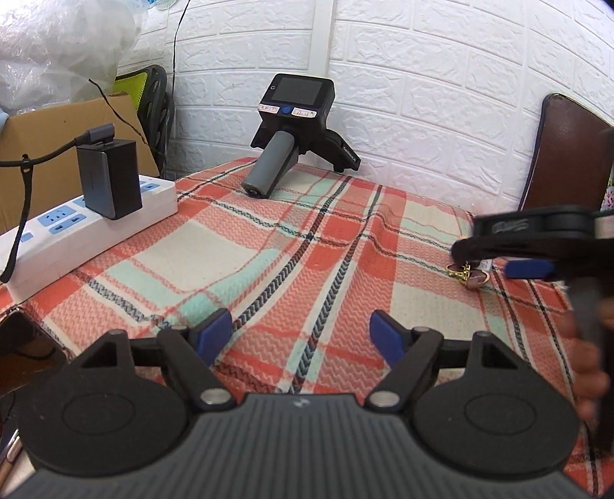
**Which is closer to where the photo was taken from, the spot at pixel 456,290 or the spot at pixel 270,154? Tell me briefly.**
The spot at pixel 456,290.

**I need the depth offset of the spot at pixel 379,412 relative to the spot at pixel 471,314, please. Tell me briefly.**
Estimated -122 mm.

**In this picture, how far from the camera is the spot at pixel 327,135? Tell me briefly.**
Depth: 353 mm.

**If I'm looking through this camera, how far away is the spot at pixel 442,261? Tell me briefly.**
240 mm.

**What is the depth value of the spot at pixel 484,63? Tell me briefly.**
300 mm from the camera.

